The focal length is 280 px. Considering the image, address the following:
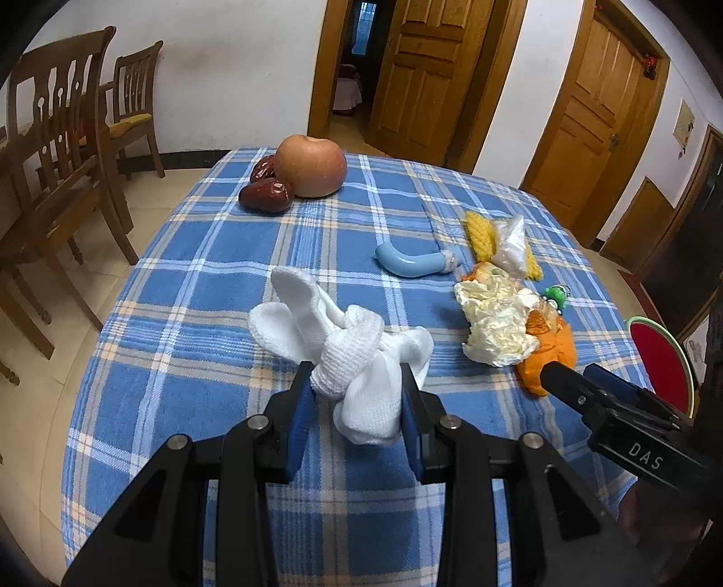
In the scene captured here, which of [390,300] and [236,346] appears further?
[390,300]

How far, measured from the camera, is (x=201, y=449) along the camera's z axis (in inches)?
2.55

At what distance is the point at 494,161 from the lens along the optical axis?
1.37m

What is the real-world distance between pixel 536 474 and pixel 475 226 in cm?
25.7

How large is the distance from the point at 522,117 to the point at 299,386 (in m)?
1.76

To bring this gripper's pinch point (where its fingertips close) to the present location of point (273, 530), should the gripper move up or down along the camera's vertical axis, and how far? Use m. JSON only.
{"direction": "down", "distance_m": 0.073}

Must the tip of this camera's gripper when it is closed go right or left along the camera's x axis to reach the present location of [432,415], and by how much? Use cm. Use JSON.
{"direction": "right", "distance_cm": 2.4}

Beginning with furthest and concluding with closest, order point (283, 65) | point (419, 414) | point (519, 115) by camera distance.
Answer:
point (519, 115), point (283, 65), point (419, 414)

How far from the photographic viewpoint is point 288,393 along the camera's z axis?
92 mm

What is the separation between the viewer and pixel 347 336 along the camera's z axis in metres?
0.10

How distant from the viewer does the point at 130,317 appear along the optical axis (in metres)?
0.15

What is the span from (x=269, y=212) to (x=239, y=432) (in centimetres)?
21.7

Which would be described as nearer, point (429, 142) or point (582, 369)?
point (582, 369)

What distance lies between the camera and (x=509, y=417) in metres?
0.15

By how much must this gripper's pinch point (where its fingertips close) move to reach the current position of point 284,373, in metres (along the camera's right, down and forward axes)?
(-0.041, 0.007, 0.019)

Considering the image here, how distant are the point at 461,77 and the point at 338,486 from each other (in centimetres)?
190.6

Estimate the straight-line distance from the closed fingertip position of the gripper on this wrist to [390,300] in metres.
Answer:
0.08

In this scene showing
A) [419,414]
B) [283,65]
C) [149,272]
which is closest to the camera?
[419,414]

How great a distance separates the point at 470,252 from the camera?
25.7 centimetres

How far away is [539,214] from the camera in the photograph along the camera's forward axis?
1.230 ft

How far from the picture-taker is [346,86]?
8.091ft

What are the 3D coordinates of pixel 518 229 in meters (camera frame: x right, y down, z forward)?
(0.155, -0.067, 0.230)

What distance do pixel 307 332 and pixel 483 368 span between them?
12.7 cm

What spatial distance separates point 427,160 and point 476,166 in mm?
422

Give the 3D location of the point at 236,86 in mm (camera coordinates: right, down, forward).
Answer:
(-658, -1148, 1066)

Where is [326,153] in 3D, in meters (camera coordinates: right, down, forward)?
(-0.031, -0.139, 0.240)

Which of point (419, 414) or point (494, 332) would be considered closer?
point (419, 414)
